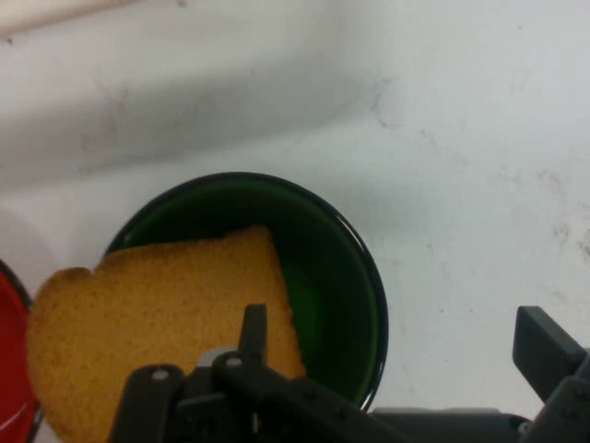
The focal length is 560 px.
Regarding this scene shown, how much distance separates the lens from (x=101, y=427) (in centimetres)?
26.1

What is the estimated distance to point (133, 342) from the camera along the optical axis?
10.76 inches

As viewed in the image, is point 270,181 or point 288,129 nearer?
point 270,181

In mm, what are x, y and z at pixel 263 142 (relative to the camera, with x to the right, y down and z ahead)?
(-21, -50, 354)

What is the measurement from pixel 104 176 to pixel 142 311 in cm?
12.3

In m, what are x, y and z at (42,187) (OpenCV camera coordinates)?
(-0.166, -0.022, 0.369)

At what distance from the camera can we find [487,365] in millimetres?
323

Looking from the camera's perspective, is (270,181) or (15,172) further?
(15,172)

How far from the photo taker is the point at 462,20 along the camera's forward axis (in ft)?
1.143

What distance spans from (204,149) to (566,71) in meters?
0.226

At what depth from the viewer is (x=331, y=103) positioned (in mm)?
352

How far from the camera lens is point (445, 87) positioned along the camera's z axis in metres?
0.344

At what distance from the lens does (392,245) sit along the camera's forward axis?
0.337 m

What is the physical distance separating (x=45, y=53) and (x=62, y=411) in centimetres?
24.3

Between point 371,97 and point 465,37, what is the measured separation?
0.067m

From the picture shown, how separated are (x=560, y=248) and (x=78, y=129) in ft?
1.013

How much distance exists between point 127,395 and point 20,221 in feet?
0.975

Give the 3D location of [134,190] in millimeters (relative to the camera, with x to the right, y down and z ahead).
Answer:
(-104, -20, 361)

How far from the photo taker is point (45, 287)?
27.1 cm

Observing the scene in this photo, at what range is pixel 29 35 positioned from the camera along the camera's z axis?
0.384 m
